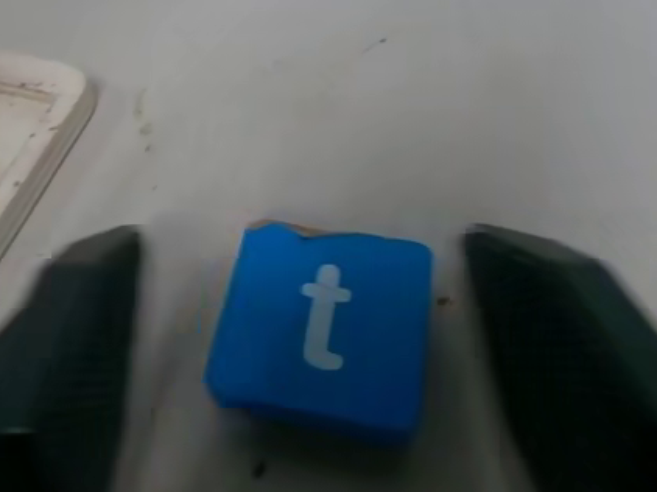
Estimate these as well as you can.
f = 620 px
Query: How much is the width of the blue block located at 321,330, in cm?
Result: 3.0 centimeters
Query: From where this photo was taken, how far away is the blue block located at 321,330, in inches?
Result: 3.5 inches
